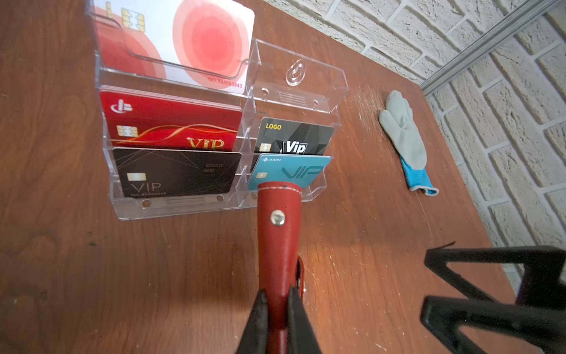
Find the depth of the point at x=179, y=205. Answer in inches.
7.1 inches, roughly.
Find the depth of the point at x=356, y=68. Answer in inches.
17.9 inches, roughly.
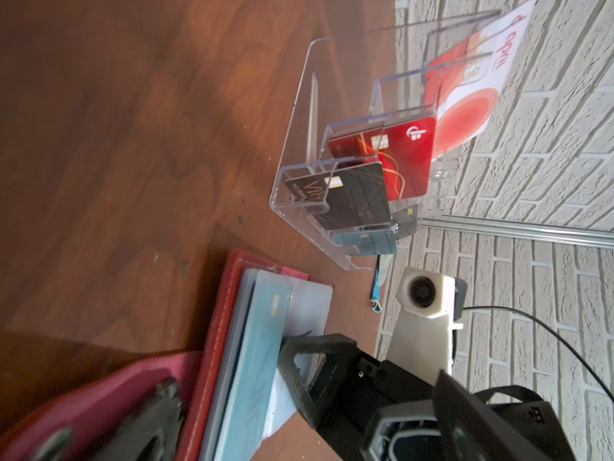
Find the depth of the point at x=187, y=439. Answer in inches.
3.7 inches, roughly.
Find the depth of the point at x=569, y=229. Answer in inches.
28.3 inches, roughly.
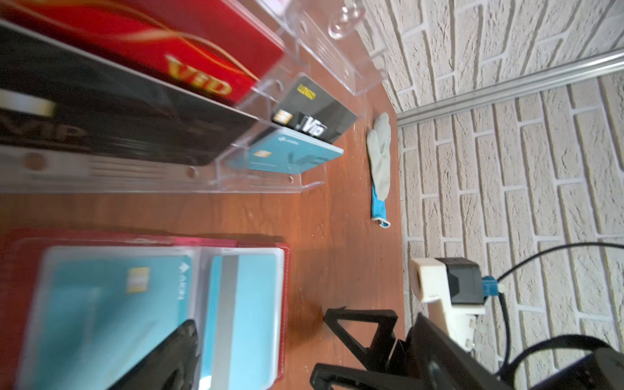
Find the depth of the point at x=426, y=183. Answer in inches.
26.3 inches, roughly.
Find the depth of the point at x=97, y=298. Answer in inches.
3.6 inches, roughly.
